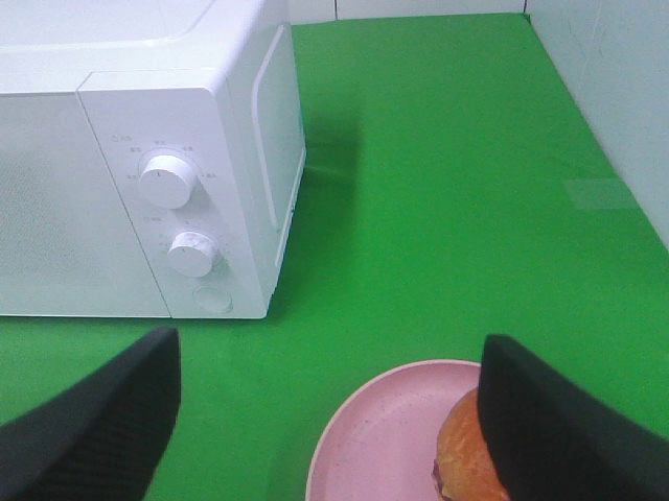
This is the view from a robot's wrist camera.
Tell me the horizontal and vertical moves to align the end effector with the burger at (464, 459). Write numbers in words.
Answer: Right: eight centimetres, down: sixteen centimetres
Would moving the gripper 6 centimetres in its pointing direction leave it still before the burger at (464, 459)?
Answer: Yes
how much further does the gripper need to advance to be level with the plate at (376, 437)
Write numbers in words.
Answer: Twenty-one centimetres
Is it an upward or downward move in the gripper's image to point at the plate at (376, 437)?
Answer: Down
